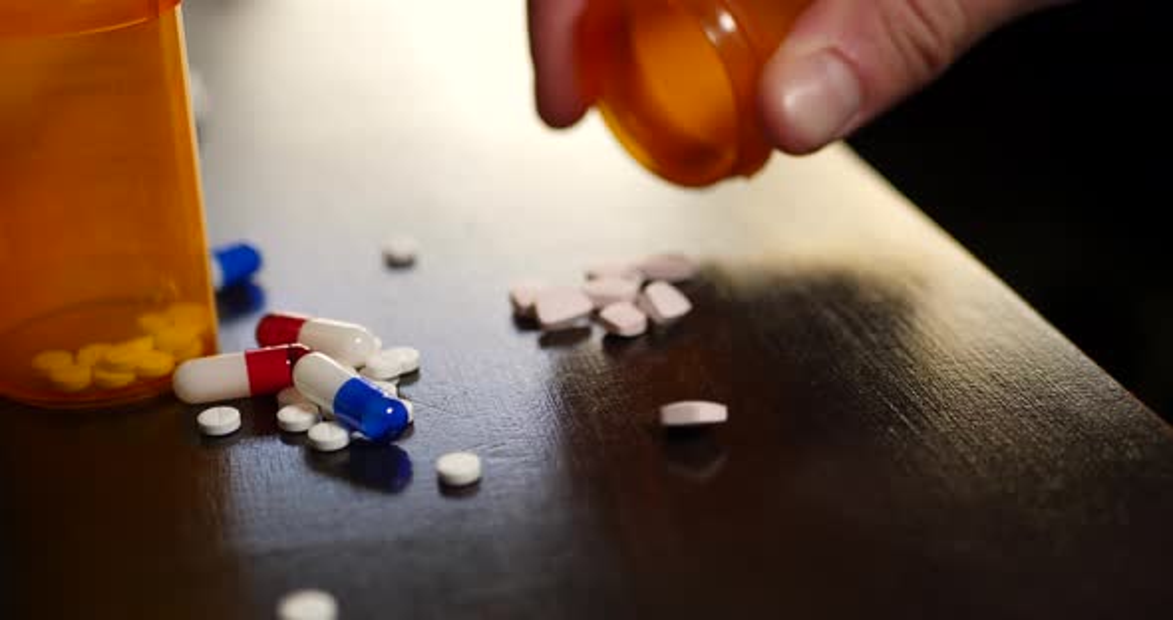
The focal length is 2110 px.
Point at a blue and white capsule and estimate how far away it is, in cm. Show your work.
Pixel: (350, 398)
Opposite edges: (297, 364), (402, 430)
Apparent span = √((402 − 297)² + (430 − 364)²) = 124 px
Physical span ≈ 1.8 cm
Distance from the camera = focal length × physical span ÷ apparent span = 2110 × 1.8 ÷ 124 = 30.6 cm
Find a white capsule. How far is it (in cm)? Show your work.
Pixel: (319, 336)
Opposite edges: (257, 324), (376, 348)
Apparent span = √((376 − 257)² + (348 − 324)²) = 121 px
Physical span ≈ 1.9 cm
Distance from the camera = focal length × physical span ÷ apparent span = 2110 × 1.9 ÷ 121 = 33.1 cm
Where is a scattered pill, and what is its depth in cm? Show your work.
Pixel: (237, 374)
Opposite edges: (173, 386), (309, 350)
Apparent span = √((309 − 173)² + (386 − 350)²) = 141 px
Physical span ≈ 2.0 cm
Distance from the camera = focal length × physical span ÷ apparent span = 2110 × 2.0 ÷ 141 = 29.9 cm
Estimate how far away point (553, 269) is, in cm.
35.9
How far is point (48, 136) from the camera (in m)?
0.296
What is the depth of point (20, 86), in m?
0.291
